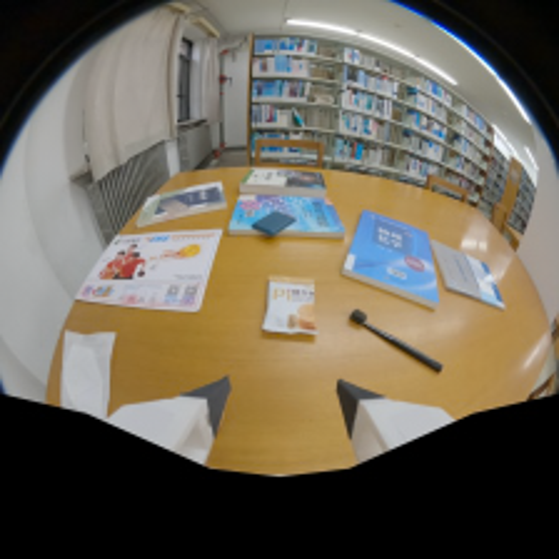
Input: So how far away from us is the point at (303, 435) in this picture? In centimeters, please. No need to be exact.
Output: Its depth is about 20 centimeters.
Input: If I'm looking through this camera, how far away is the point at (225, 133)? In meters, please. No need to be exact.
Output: Depth: 3.42 meters.
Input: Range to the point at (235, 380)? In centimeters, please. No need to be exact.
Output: Its depth is about 25 centimeters.
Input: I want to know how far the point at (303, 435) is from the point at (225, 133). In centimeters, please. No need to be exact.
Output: About 456 centimeters.
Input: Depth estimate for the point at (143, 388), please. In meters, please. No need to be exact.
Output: Maybe 0.22 meters.
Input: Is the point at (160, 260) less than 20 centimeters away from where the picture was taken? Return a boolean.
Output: False
